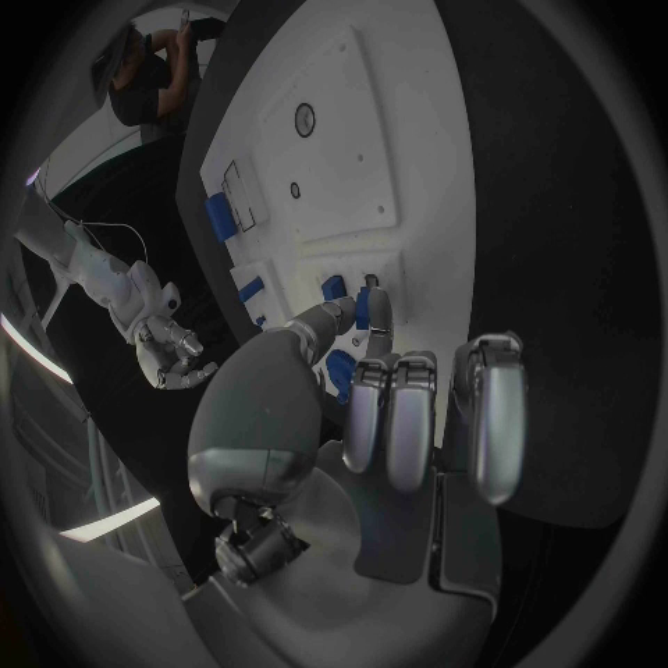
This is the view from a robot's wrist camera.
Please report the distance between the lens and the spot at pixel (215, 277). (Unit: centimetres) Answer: Close to 50cm.
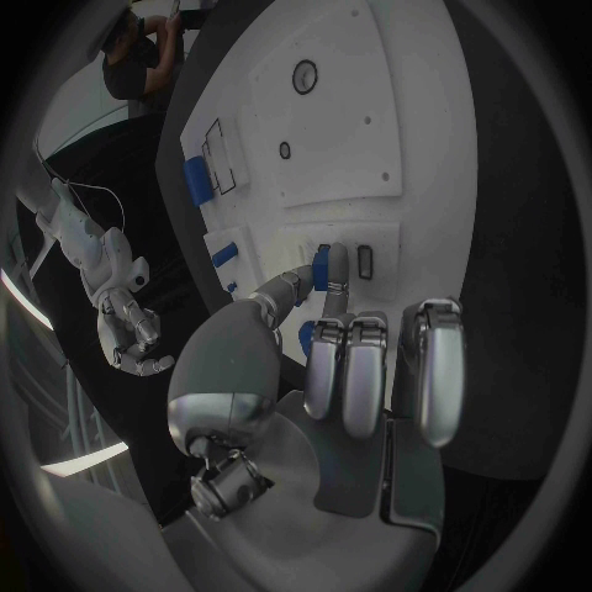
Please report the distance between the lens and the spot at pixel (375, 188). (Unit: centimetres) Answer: Close to 9cm.
